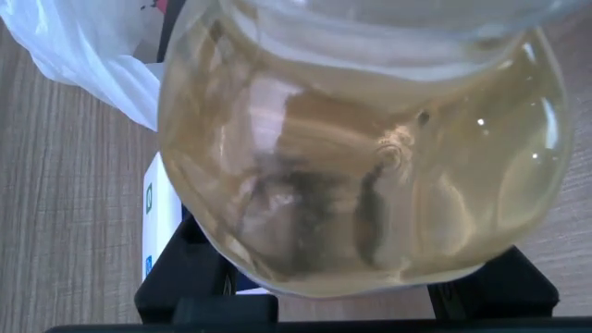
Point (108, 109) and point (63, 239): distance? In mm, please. The estimated distance from point (63, 239) to point (108, 109) is 93 mm.
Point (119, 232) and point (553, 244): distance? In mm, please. The estimated distance from point (553, 244) to point (119, 232) is 383 mm.
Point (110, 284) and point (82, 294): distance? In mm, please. The estimated distance from point (82, 294) to point (110, 284) is 13 mm.
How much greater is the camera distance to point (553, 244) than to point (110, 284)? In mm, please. Point (553, 244) is farther from the camera than point (110, 284) by 126 mm.
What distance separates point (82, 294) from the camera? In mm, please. In camera coordinates, point (82, 294) has a depth of 163 mm.
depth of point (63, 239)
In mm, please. The depth of point (63, 239) is 170 mm.
